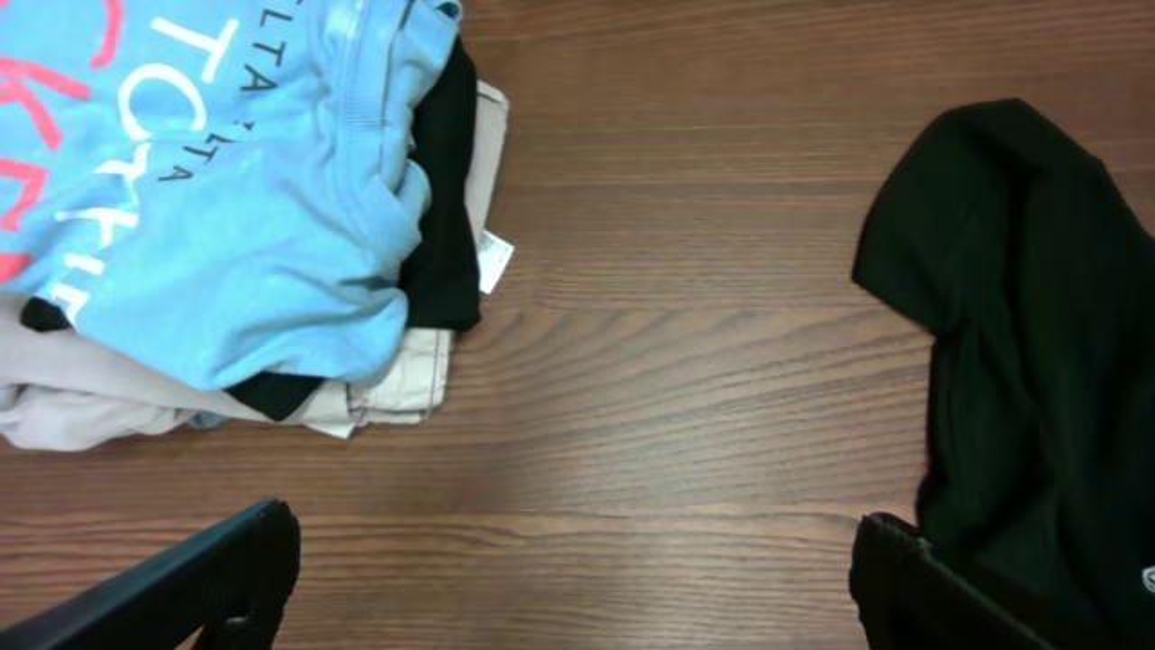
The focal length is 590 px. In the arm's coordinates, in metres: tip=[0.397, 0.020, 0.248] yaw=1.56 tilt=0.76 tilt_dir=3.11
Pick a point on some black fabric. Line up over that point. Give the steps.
Black fabric: at (1007, 250)
Going straight down, the gripper lands at: (566, 516)
Offset right in the picture ≈ 0.288 m
Offset up in the picture ≈ 0.169 m
Picture right, in the arm's axes = (cos(yaw), sin(yaw)) = (cos(1.56), sin(1.56)) = (0.011, 1.000)
Picture up, in the arm's axes = (-sin(yaw), cos(yaw)) = (-1.000, 0.011)
Move = offset right × picture right + offset up × picture up = 0.288 × (0.011, 1.000) + 0.169 × (-1.000, 0.011) = (-0.166, 0.290) m
New position = tip + move = (0.397, 0.020) + (-0.166, 0.290) = (0.231, 0.310) m
Length of the move = √((-0.166)² + 0.290²) = 0.334 m
Lined up before the move (within 0.02 m)? 0.334 ≥ 0.02, so no
